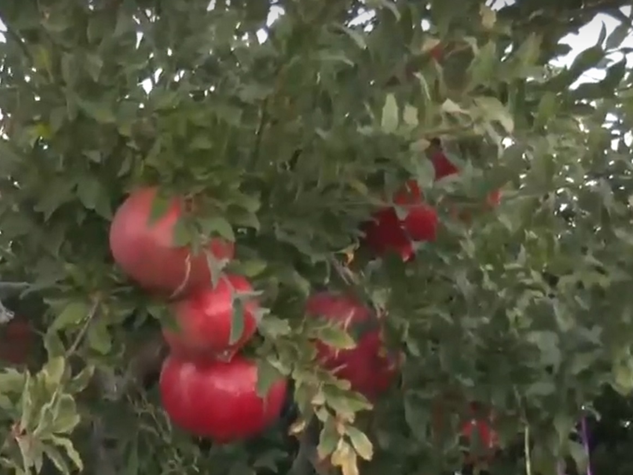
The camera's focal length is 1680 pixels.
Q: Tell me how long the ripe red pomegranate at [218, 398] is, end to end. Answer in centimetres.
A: 9.1 centimetres
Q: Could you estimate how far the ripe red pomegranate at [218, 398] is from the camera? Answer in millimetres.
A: 1223 millimetres
